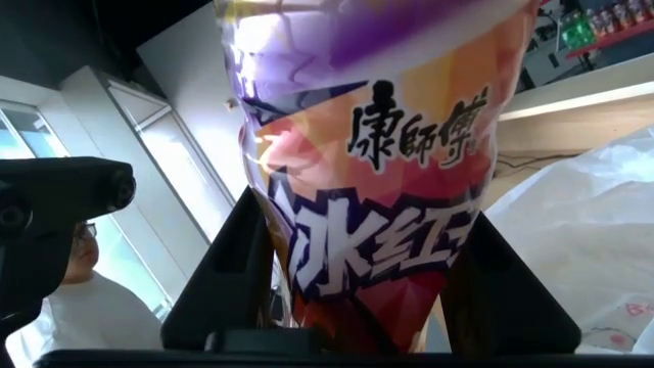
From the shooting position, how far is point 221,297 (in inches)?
2.83

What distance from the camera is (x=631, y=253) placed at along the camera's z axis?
1.250ft

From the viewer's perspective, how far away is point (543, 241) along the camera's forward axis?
453 millimetres

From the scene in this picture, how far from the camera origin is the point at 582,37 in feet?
6.399

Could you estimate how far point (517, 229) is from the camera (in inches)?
18.07

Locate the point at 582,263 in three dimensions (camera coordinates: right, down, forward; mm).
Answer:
(331, 102, 418)

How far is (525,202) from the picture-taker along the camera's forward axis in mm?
439

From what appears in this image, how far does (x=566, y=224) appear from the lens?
0.426m

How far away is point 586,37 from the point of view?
1.949 metres

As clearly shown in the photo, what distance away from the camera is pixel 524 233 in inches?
18.10
